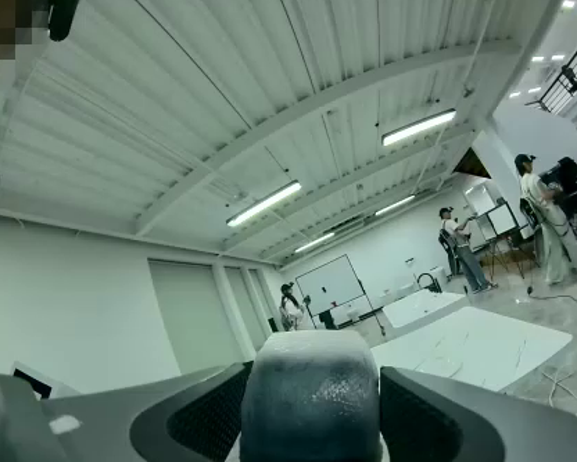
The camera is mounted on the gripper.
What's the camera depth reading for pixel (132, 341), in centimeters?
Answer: 188 centimeters
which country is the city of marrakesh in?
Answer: marrakesh is in morocco.
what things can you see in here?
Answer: people, white tables, ceiling lights, a whiteboard, cables, part of a gripper
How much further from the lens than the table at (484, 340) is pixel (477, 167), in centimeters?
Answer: 358 centimeters
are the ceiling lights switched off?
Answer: no, the ceiling lights are on.
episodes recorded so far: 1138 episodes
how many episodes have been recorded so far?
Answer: 1138 episodes have been recorded so far.
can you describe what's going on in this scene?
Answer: it's a big white room seen at a tilt, with a ribbed ceiling and long strip lights. a few people in caps are standing around near some white tables and boards. part of the gripper fills the bottom of the view.
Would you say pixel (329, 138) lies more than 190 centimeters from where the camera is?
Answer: Yep
